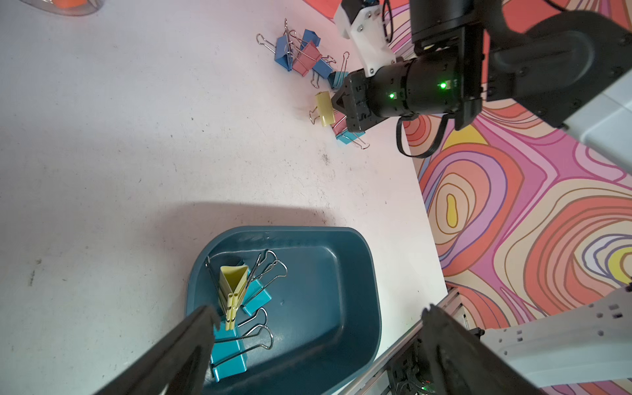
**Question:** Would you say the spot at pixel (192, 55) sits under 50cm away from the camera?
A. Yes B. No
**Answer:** A

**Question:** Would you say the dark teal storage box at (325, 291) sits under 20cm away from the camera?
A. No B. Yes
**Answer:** A

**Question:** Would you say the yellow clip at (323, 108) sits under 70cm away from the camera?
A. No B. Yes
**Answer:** B

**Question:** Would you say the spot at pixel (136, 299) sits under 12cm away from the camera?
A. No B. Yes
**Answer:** A

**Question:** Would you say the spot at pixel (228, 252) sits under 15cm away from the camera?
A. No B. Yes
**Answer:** A

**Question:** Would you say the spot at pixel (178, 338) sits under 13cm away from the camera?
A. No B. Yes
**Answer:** B

